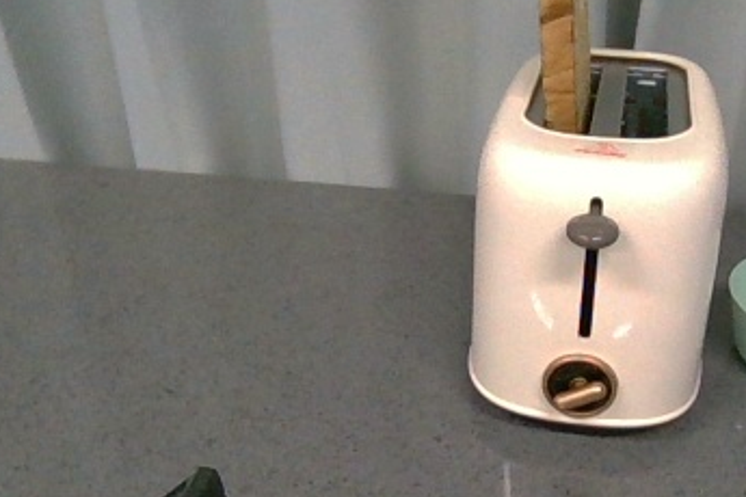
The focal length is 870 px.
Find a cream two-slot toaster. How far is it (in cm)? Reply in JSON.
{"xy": [597, 225], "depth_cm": 38.9}
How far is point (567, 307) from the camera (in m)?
0.430
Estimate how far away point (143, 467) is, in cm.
45.8
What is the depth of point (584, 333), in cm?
43.5
